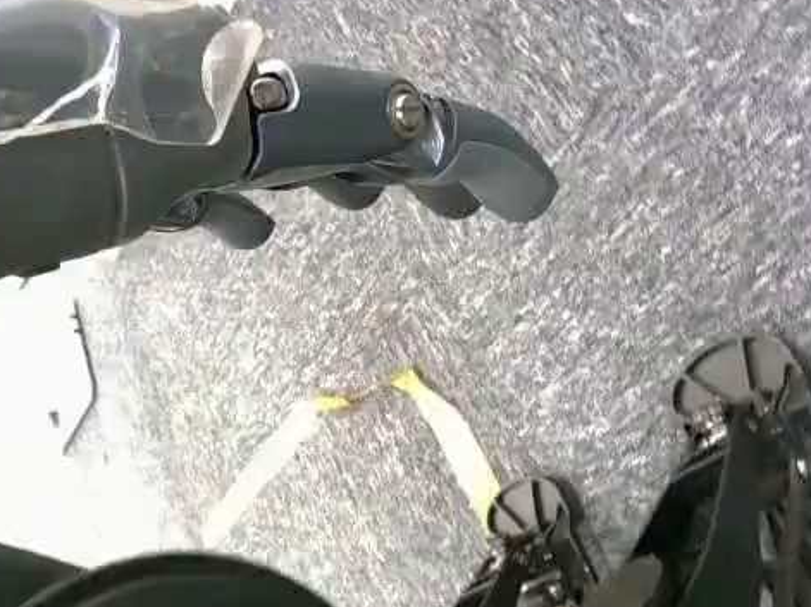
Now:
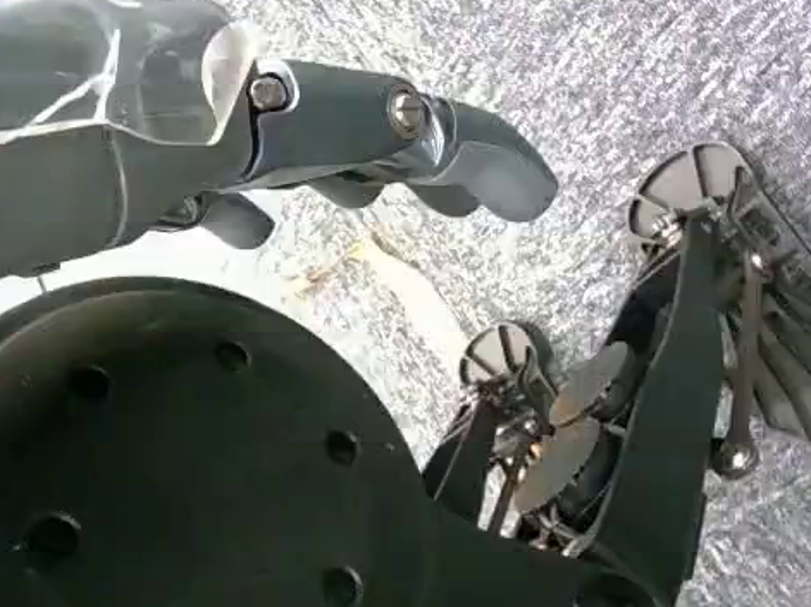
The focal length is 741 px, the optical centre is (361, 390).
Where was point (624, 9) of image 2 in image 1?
[682, 192]
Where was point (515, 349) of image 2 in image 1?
[547, 506]
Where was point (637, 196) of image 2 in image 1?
[683, 376]
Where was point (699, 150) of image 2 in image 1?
[749, 342]
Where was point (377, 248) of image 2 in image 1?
[418, 380]
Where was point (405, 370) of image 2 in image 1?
[433, 504]
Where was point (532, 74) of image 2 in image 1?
[587, 239]
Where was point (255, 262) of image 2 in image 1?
[294, 373]
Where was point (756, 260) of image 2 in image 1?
[802, 465]
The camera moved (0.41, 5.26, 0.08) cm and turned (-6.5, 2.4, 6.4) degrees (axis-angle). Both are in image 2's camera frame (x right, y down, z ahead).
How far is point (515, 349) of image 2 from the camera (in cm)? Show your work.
In image 1: (547, 506)
Lens distortion: small
With the camera's turn undone = (547, 506) rotated by (6.5, -2.4, -6.4) degrees = (520, 401)
Shift in y = 401 - 349 = 52 px
Pixels from centre = 401 - 390 = 11 px
Depth = (focal length * move down - pixels from centre * move ahead) / shift = (741 * 5.26 - 11 * 0.08) / 52 = (3897.66 - 0.88) / 52 = 3896.78 / 52 = 74.9 cm
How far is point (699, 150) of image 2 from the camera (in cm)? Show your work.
In image 1: (749, 342)
Lens distortion: small
With the camera's turn undone = (749, 342) rotated by (6.5, -2.4, -6.4) degrees = (704, 217)
Shift in y = 217 - 150 = 67 px
Pixels from centre = 217 - 390 = -173 px
Depth = (focal length * move down - pixels from centre * move ahead) / shift = (741 * 5.26 - (-173) * 0.08) / 67 = (3897.66 - (-13.84)) / 67 = 3911.5 / 67 = 58.4 cm
